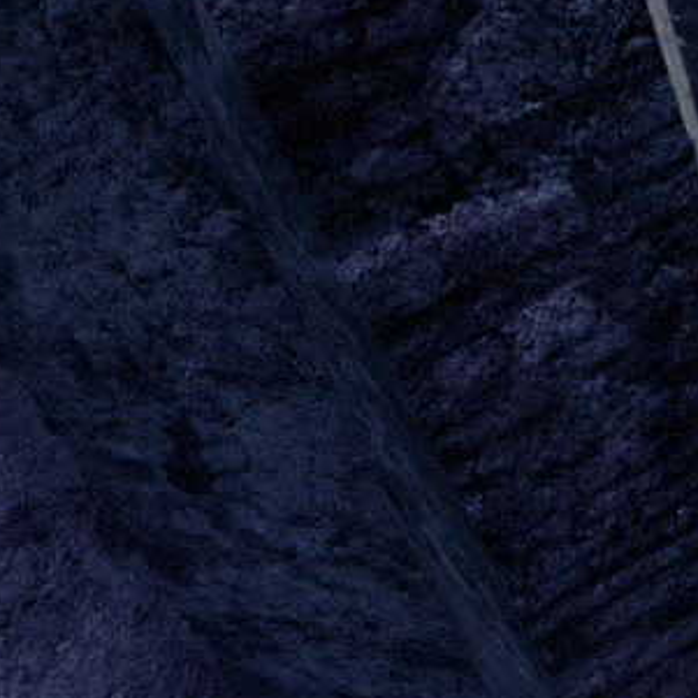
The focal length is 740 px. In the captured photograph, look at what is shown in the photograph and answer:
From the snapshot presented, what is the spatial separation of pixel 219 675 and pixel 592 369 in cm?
383

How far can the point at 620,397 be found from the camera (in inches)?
48.7

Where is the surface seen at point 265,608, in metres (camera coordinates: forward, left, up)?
(3.80, 0.38, -1.30)

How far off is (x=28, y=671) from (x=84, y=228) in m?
2.12

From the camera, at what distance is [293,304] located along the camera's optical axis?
8.05 feet

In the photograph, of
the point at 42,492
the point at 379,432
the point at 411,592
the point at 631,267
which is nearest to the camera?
the point at 631,267

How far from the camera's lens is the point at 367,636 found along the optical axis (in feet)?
11.2

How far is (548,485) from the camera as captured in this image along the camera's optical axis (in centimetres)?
124

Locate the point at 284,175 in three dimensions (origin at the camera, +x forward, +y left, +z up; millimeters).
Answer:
(1185, 89, 266)

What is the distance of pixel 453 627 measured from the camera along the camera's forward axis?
286 centimetres

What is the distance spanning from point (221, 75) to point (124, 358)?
2.21 meters

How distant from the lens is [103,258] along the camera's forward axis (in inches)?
119

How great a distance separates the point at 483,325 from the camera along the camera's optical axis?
1.17 m

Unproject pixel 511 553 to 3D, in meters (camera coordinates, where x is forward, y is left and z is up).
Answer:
(1.26, -0.29, -0.36)

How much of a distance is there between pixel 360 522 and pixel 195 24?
2145mm

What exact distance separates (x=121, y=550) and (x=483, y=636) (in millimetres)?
2524

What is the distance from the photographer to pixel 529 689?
5.94 ft

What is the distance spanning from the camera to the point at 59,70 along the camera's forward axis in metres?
2.63

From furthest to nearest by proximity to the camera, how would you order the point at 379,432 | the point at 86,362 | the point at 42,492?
the point at 42,492 → the point at 86,362 → the point at 379,432

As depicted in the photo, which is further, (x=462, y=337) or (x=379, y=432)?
(x=379, y=432)

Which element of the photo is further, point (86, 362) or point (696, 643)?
point (86, 362)

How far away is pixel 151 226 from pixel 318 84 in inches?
71.4
